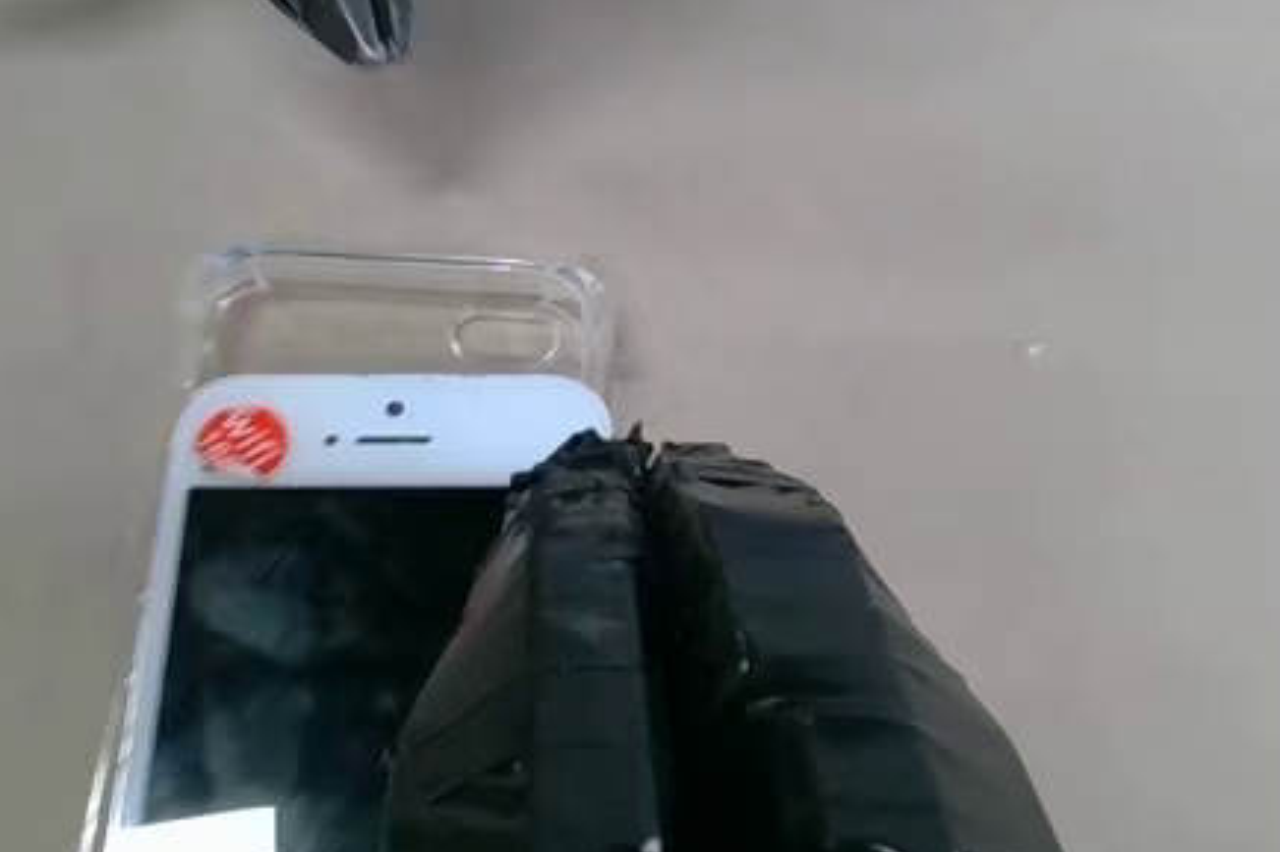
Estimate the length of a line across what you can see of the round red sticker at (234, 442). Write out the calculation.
Real size ≈ 1.2 cm
Endpoints: (196, 442), (287, 442)
Size in pixels = 287 − 196 = 91 px
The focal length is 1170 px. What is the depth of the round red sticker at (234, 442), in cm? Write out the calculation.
Distance = focal length × real size / size in pixels = 1170 × 1.2 / 91 = 15.4 cm
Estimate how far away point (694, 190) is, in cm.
19.1
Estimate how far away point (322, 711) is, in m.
0.134
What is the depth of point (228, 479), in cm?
14.7
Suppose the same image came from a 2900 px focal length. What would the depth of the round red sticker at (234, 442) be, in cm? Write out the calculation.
Distance = focal length × real size / size in pixels = 2900 × 1.2 / 91 = 38.2 cm
